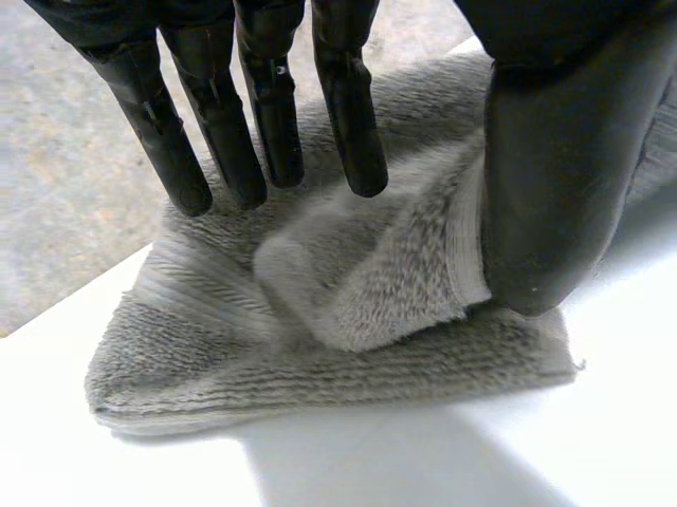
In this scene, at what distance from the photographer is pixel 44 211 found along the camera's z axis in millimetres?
524

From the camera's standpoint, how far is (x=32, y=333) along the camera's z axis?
49.4cm

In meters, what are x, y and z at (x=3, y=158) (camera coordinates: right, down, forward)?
(-0.404, -0.118, 0.495)

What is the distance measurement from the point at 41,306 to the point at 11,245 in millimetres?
87

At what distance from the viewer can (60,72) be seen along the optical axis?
0.502 m

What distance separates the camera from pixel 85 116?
0.522 metres

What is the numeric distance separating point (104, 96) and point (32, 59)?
79 millimetres

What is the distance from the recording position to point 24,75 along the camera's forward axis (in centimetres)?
48.8

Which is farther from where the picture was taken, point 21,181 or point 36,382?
point 21,181

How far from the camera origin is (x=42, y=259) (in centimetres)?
53.3

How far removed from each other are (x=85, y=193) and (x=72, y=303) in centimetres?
14.4

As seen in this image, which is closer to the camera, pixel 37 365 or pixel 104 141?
pixel 37 365

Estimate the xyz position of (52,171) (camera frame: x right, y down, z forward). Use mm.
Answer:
(-362, -108, 519)

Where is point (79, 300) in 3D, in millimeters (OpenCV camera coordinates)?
(-329, 55, 522)

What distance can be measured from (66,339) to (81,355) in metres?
0.063

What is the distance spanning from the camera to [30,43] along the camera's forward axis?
19.06 inches

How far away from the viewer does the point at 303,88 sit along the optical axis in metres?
0.643

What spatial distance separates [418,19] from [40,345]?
2.403ft

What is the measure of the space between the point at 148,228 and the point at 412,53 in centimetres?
52.0

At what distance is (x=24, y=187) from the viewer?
51.0cm
